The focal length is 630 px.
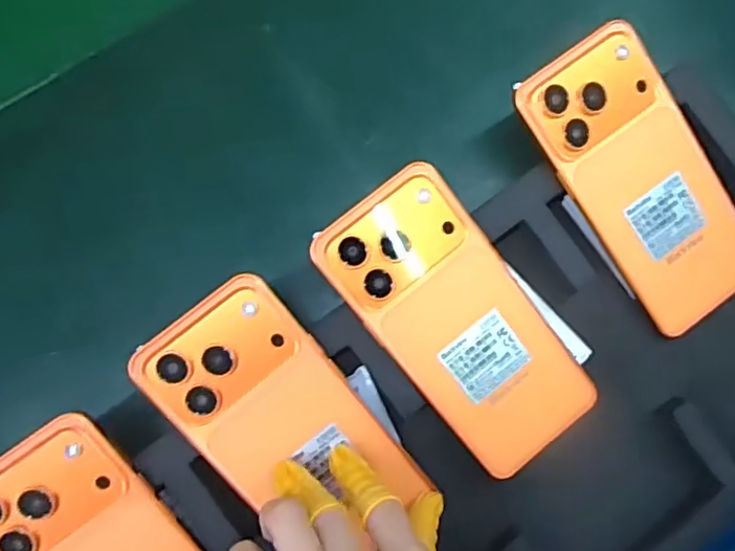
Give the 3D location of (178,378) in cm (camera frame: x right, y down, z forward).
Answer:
(-8.7, 5.1, 31.6)

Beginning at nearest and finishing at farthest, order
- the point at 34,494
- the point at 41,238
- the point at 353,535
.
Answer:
the point at 353,535, the point at 34,494, the point at 41,238

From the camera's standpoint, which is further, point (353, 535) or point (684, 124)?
point (684, 124)

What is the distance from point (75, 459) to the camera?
12.35 inches

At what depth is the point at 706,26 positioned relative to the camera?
0.394 m

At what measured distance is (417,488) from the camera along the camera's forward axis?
320 millimetres

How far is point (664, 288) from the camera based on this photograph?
329 millimetres

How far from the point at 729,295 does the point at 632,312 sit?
0.057 meters

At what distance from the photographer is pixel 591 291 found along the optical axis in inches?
13.47

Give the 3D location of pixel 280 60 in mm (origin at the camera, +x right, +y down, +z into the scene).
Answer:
(-47, -124, 391)

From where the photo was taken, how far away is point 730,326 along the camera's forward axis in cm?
33.2

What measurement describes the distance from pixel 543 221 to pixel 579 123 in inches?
2.12

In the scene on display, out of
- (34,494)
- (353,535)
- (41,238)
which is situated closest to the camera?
(353,535)

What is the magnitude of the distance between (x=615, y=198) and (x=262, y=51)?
221mm

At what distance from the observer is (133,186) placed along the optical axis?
385 mm

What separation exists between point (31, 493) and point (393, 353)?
0.180m

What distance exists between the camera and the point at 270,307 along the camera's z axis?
32.2 cm

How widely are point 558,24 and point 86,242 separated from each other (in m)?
0.309

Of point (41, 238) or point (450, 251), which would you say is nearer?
point (450, 251)

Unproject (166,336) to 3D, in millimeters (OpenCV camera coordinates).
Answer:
(-93, 31, 319)

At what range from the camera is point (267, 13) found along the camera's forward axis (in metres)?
0.390

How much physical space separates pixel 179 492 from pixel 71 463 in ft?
0.168

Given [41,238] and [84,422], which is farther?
[41,238]
